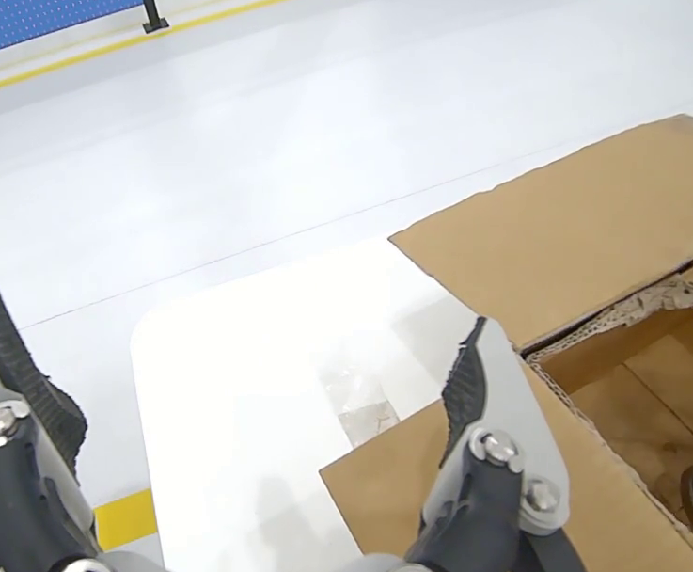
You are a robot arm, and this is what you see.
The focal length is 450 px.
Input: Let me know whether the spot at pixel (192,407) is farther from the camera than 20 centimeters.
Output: yes
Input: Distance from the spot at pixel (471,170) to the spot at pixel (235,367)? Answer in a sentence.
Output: The spot at pixel (235,367) and the spot at pixel (471,170) sit about 137.3 centimeters from each other.
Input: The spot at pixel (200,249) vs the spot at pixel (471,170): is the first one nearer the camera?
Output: yes
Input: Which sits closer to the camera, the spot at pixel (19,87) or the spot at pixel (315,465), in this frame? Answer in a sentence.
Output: Checking the spot at pixel (19,87) against the spot at pixel (315,465), the one with less depth is the spot at pixel (315,465).
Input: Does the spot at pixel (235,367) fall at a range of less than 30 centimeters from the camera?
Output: no
